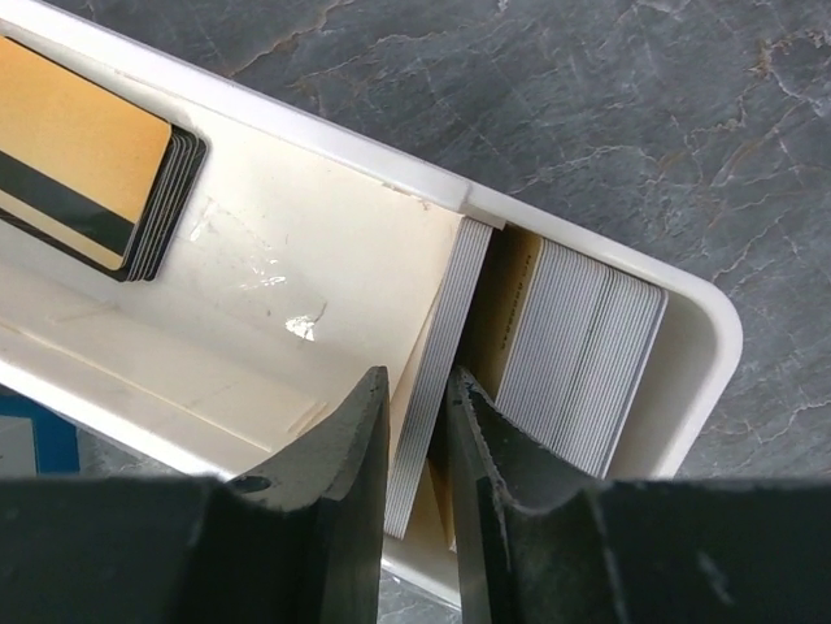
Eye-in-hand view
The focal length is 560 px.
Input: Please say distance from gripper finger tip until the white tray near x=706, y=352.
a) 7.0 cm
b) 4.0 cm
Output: a
